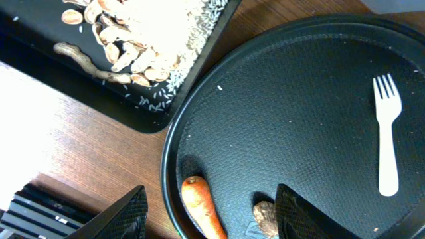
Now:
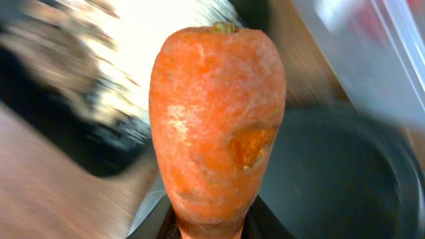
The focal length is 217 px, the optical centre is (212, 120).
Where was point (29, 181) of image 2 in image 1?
[104, 152]
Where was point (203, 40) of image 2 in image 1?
moved
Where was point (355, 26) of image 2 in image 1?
out of view
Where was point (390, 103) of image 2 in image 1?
out of view
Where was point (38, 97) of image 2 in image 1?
[88, 85]
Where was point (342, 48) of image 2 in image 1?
out of view
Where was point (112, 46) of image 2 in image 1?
[126, 27]
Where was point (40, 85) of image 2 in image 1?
[86, 76]
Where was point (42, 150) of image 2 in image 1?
[104, 127]
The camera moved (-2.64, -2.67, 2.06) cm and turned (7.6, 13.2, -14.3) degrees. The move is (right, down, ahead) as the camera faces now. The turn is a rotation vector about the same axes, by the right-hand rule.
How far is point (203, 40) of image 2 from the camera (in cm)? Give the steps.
In image 1: it moved, so can't triangulate
Depth by eye ~ 5.4 cm
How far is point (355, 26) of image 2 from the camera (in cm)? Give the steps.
In image 1: out of view, so can't triangulate
Depth by eye ~ 21.3 cm
